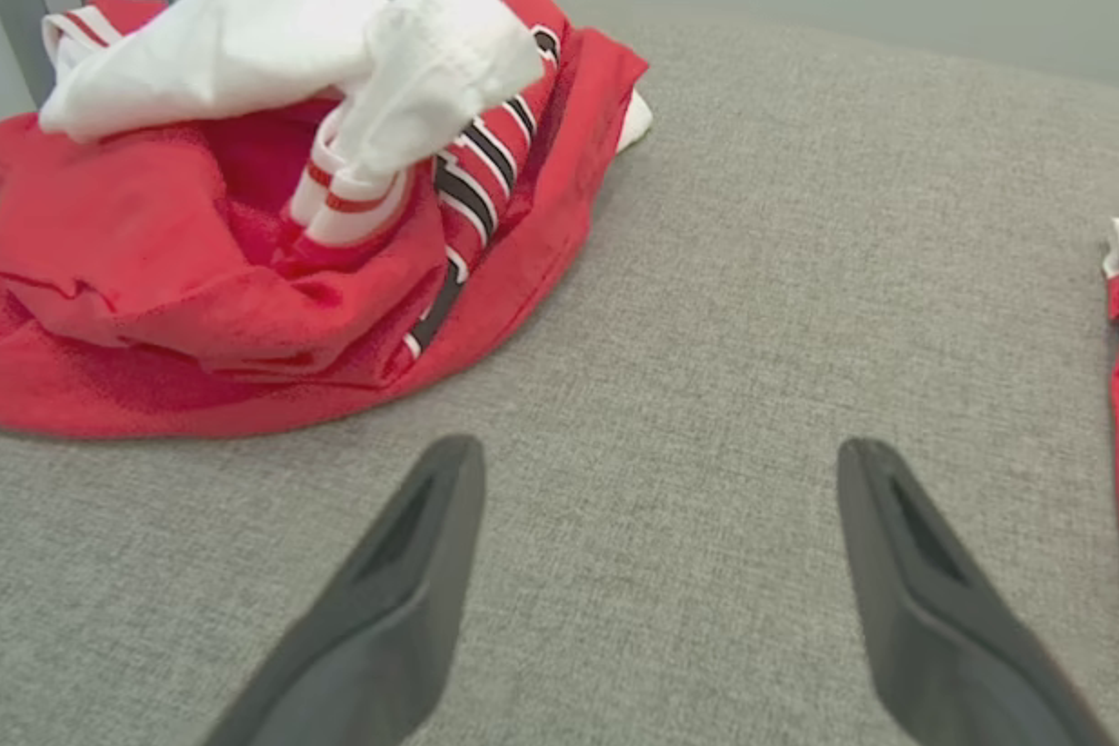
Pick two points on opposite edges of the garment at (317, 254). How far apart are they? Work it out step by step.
True span ≈ 12.3 cm
Opposite edges: (54, 89), (479, 357)
Span in the image = √((479 - 54)² + (357 - 89)²) = 502 px
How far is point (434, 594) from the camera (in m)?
0.083
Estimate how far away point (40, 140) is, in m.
0.239
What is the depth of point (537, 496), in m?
0.192
